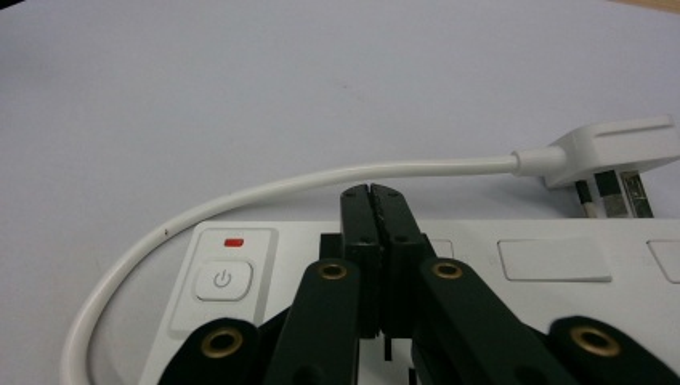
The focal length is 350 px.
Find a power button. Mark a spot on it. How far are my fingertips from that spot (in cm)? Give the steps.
Where the fingertips would meet: at (367, 212), depth ≈ 11.2 cm
Power button: at (225, 276), depth ≈ 11.2 cm
Forward = object depth − fingertip depth = 11.2 − 11.2 = 0.0 cm
Right of the fingertips ≈ -4.6 cm
Down from the fingertips ≈ 2.1 cm
Straight-line distance = √(forward² + right² + down²) = √(0.0² + (-4.6)² + 2.1²) = 5.1 cm
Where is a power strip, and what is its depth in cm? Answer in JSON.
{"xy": [590, 268], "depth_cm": 10.2}
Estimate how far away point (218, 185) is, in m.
0.171
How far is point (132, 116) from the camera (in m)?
0.215
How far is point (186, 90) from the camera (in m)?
0.227
